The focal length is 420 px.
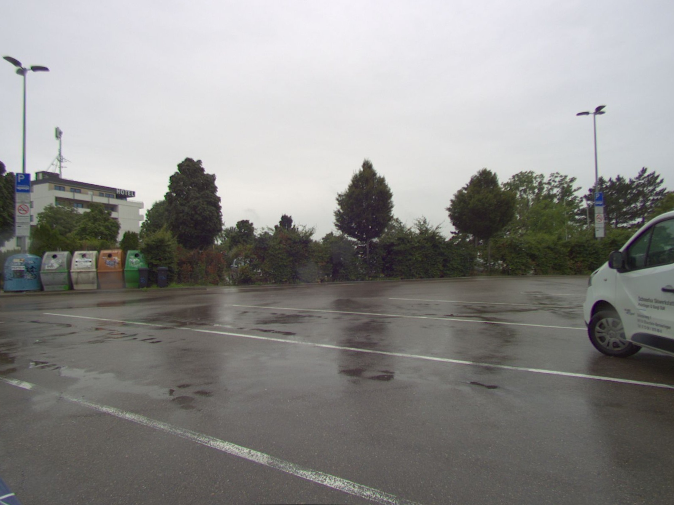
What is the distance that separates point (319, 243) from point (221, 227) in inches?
234

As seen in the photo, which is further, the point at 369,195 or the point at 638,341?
the point at 369,195

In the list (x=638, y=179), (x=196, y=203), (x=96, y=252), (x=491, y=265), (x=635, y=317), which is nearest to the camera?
(x=635, y=317)

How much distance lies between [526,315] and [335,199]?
1560 cm

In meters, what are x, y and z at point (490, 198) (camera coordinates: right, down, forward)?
(8.59, -2.99, 24.45)

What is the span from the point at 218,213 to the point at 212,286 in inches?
169

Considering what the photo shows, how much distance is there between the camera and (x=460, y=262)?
24.4m

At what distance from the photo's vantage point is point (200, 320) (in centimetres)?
2316

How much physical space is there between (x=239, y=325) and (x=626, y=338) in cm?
1748

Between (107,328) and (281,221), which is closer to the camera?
(107,328)

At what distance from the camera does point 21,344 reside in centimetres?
693

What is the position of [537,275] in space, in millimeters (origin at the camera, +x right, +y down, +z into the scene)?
(11952, 1344, 26166)

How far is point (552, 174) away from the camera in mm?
62195

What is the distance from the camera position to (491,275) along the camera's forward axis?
25.6 m

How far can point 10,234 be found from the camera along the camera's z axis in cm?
2000

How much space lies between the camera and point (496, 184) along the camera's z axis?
2580 centimetres

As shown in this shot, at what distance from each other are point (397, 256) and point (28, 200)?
18.4 m

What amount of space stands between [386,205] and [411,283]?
14.6ft

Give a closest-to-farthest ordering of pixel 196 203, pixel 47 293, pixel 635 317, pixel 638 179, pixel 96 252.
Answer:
pixel 635 317 < pixel 47 293 < pixel 96 252 < pixel 196 203 < pixel 638 179

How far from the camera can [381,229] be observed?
23.3 metres

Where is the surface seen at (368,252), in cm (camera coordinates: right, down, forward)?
(174, -1, 2357)

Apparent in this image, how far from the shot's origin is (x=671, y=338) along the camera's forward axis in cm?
520

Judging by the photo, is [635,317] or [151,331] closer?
[635,317]
